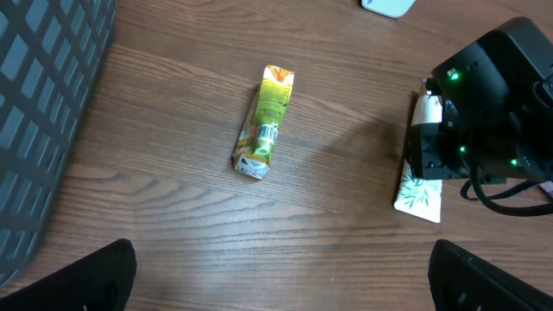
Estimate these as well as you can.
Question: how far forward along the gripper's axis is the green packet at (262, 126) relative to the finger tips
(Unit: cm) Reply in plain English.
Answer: The along-axis distance from the fingertips to the green packet at (262, 126) works out to 23 centimetres.

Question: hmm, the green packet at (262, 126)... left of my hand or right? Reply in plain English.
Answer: To reach the green packet at (262, 126), the hand has to go left.

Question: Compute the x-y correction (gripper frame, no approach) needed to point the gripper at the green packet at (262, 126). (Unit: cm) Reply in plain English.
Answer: To line the gripper up with the green packet at (262, 126) in its own frame, it should move 2 centimetres to the left and 4 centimetres down.

